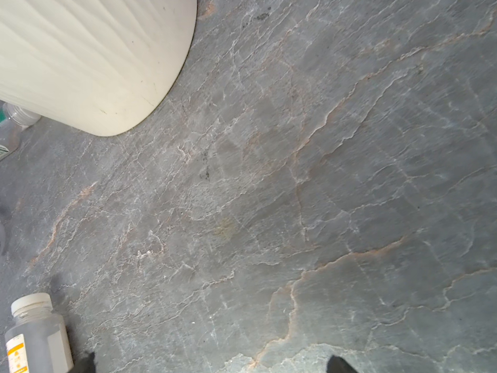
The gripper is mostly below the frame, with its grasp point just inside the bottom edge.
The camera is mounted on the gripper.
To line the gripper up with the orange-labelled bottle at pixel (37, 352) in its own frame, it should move 18 cm to the left and 16 cm down.
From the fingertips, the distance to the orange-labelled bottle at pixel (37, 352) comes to 28 cm.
